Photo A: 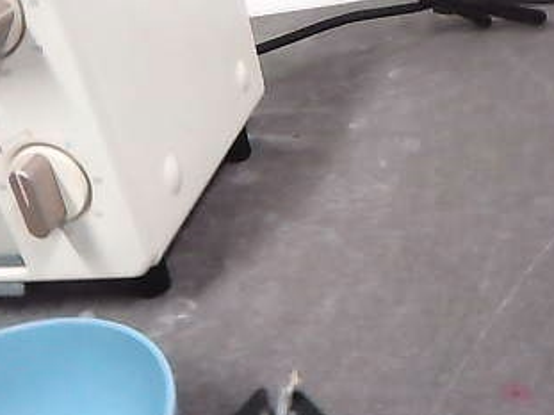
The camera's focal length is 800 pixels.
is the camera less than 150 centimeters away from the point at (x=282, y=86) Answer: Yes.
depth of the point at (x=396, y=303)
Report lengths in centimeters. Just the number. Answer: 35
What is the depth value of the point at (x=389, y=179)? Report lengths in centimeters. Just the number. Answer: 45
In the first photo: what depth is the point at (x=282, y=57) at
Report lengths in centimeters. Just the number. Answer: 67
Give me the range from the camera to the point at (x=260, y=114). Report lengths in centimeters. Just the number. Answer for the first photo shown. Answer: 58
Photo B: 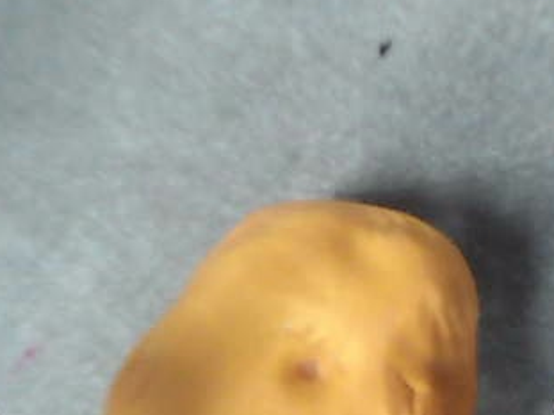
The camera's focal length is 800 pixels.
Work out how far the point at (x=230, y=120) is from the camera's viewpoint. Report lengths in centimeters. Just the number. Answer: 19
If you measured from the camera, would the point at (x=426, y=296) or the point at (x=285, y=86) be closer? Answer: point at (x=426, y=296)
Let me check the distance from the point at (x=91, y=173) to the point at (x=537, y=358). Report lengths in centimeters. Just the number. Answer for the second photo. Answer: 11
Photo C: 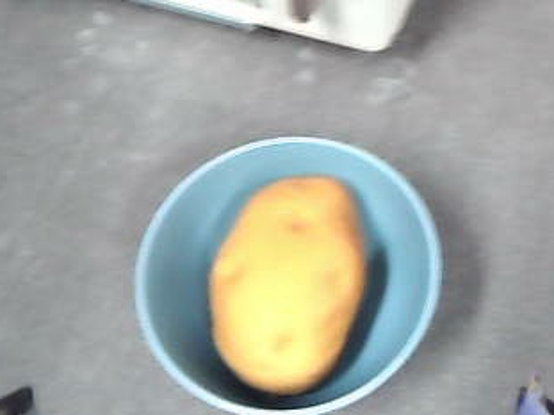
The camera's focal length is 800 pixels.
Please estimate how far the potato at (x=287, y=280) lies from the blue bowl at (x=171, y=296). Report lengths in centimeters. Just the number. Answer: 5
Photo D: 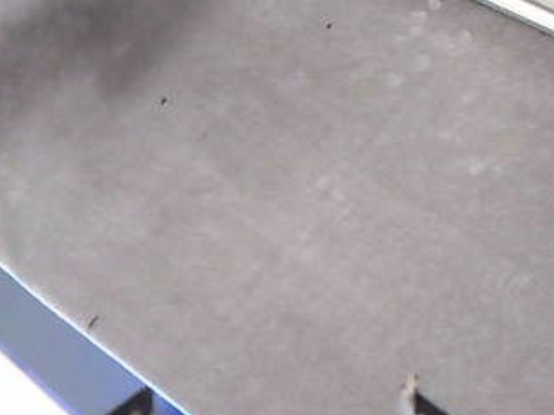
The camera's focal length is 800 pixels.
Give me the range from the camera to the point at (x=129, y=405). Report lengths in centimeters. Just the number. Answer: 12
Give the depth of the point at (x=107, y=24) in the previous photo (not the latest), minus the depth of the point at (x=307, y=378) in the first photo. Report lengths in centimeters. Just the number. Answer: 13
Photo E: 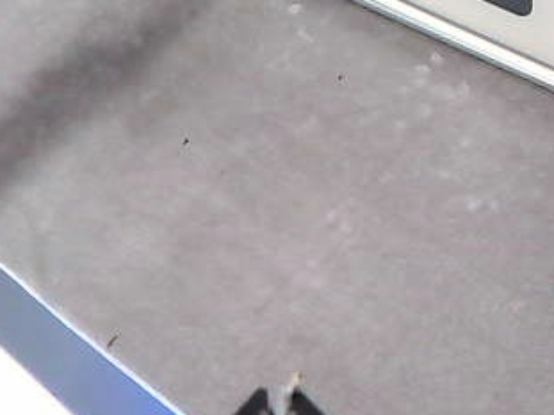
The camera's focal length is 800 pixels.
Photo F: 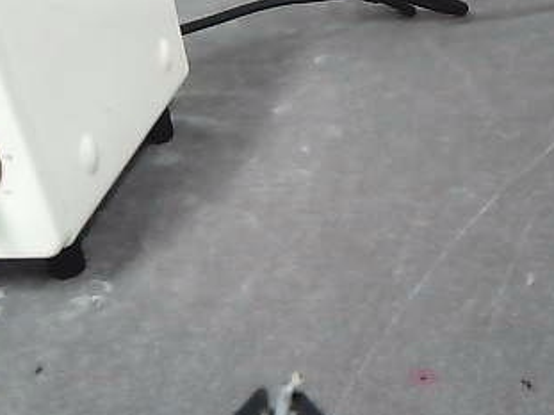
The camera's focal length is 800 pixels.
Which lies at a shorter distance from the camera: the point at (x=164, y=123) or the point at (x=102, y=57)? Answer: point at (x=102, y=57)
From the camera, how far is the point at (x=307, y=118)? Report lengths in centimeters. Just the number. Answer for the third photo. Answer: 41
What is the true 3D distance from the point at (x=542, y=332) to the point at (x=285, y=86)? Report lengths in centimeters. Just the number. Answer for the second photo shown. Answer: 8
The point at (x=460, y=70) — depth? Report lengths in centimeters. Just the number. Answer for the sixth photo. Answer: 54
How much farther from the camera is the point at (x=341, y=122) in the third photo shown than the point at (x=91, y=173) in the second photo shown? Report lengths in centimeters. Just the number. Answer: 21
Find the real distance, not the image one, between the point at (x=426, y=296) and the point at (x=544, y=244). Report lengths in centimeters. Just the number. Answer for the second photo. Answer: 5
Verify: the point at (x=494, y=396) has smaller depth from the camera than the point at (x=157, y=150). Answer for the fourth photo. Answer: Yes.
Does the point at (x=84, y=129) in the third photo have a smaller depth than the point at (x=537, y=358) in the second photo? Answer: No.
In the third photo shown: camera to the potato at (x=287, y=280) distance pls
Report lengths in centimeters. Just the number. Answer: 32
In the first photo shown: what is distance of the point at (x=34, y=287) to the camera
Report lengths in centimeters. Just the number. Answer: 43
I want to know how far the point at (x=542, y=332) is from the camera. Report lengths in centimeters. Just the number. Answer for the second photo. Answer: 17
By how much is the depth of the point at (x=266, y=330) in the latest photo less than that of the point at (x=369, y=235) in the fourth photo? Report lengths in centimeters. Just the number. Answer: 14
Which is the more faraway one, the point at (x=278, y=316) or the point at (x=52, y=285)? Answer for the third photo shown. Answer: point at (x=52, y=285)
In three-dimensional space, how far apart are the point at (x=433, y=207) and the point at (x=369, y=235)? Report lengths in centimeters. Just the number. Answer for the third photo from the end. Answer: 4
